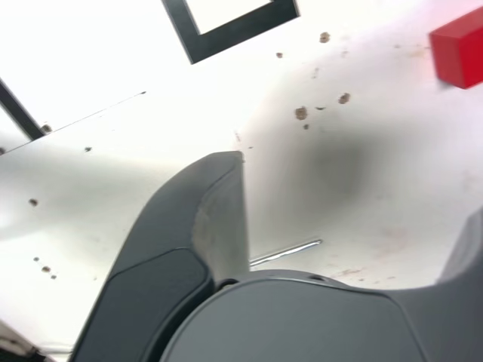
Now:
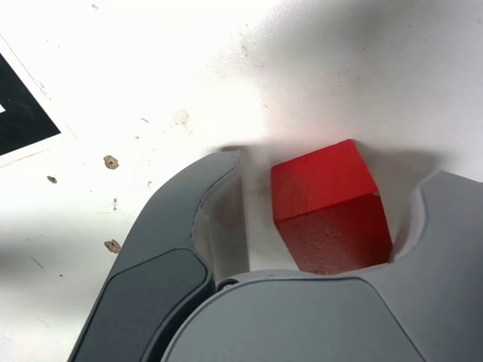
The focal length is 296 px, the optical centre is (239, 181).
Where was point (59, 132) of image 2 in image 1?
[300, 15]
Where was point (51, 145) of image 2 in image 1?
[289, 27]
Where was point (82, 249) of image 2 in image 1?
[277, 118]
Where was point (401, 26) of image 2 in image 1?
out of view
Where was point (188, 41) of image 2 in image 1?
out of view
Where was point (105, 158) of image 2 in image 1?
[321, 34]
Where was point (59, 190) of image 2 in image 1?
[280, 64]
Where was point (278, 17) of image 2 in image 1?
out of view
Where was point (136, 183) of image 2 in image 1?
[335, 54]
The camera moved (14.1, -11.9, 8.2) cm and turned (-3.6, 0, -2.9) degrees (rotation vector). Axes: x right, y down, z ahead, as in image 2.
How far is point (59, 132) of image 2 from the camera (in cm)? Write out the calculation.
Same point in image 1: (300, 15)
Lens distortion: small
Without the rotation = (300, 15) rotated by (3.6, 0, 2.9) degrees = (311, -7)
Parallax in x = 311 - 59 = 252 px
Pixels from centre = 311 - 239 = 72 px
Depth = (focal length × move right - pixels from centre × move ahead) / parallax = (296 × 14.1 - 72 × 8.2) / 252 = (4173.6 - 590.4) / 252 = 3583.2 / 252 = 14.2 cm
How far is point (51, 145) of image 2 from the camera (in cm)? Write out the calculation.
Same point in image 1: (289, 27)
Lens distortion: small
Without the rotation = (289, 27) rotated by (3.6, 0, 2.9) degrees = (299, 5)
Parallax in x = 299 - 51 = 248 px
Pixels from centre = 299 - 239 = 60 px
Depth = (focal length × move right - pixels from centre × move ahead) / parallax = (296 × 14.1 - 60 × 8.2) / 248 = (4173.6 - 492) / 248 = 3681.6 / 248 = 14.8 cm
